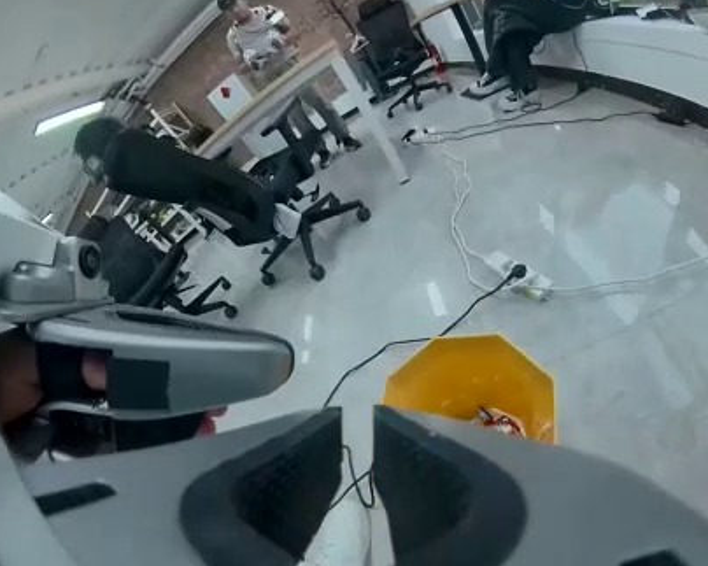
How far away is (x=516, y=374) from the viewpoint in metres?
0.340

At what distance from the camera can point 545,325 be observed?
1.754 ft

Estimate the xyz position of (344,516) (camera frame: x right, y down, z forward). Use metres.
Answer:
(-0.022, 0.525, 0.485)

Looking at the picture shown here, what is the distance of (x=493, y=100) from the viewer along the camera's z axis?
146.8 cm

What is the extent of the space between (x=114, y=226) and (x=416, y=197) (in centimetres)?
192.1

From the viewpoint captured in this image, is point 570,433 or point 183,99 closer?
point 570,433

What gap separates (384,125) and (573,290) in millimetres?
2363

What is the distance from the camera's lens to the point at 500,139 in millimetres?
1129

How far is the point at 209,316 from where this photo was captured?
5.148 feet

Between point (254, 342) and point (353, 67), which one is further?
point (353, 67)

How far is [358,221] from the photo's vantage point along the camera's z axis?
1.323 meters

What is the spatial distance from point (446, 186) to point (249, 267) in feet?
4.393

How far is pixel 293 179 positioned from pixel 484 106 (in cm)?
143.8

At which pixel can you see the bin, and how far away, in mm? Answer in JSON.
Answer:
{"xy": [472, 377], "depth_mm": 413}

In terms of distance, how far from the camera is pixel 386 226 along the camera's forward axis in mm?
1156

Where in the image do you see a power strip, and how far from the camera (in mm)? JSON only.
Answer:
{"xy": [523, 288], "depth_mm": 597}

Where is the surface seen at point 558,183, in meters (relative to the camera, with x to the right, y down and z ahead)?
(0.723, -0.352, 0.764)

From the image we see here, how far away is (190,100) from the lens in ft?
10.478

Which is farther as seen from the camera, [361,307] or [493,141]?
[493,141]
